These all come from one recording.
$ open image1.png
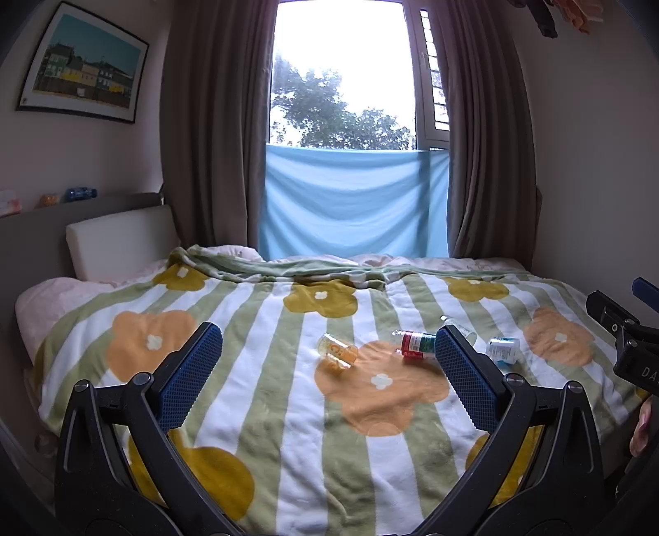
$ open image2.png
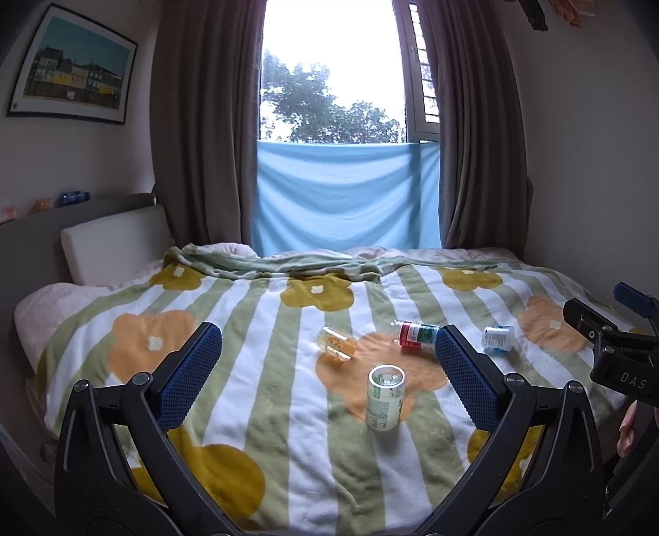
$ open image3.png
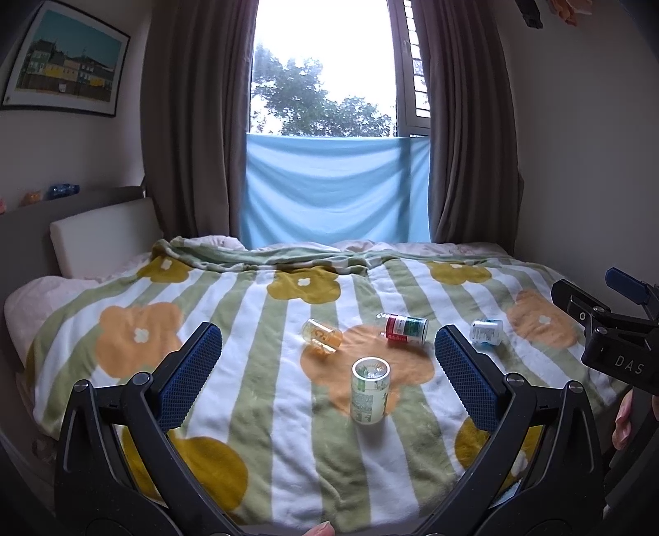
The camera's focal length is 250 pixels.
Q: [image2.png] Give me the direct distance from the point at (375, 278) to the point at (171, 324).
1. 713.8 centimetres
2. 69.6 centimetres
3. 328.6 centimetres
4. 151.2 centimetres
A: 2.
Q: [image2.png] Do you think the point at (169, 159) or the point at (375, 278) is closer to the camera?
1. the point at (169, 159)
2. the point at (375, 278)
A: 2.
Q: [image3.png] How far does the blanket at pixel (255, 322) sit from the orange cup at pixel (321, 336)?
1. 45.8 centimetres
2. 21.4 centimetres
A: 2.
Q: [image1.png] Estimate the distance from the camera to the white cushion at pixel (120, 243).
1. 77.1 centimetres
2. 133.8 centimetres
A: 1.
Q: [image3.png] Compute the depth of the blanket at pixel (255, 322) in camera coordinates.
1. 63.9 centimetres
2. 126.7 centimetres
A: 1.
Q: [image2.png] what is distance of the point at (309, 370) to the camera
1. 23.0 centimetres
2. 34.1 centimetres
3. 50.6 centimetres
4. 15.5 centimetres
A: 3.
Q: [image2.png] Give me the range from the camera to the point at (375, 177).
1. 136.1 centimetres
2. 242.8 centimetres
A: 1.
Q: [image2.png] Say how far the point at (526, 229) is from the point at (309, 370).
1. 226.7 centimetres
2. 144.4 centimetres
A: 2.
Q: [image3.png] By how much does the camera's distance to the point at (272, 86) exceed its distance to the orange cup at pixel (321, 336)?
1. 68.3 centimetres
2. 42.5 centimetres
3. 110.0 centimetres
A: 1.
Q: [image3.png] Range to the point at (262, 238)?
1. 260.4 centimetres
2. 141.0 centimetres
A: 2.
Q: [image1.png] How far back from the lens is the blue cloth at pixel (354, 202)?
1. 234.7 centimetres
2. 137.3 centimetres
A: 2.
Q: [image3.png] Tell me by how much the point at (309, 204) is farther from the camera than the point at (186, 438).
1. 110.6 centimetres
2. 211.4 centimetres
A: 1.
